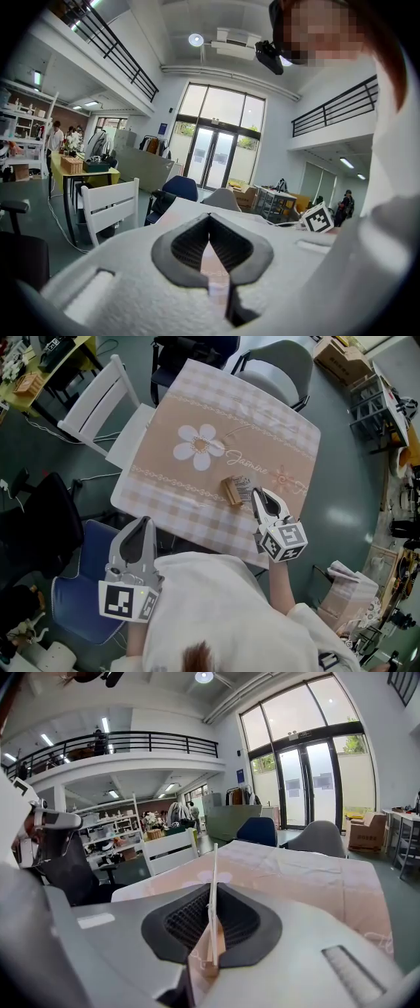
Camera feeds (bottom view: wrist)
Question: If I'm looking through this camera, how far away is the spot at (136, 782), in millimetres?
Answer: The camera is 3928 mm from the spot at (136, 782).

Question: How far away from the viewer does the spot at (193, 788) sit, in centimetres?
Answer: The spot at (193, 788) sits about 580.3 cm away.

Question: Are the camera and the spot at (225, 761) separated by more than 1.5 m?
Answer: Yep

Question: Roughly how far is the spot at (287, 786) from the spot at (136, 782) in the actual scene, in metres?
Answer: approx 5.599 m

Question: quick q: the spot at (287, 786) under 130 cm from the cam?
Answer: Nope

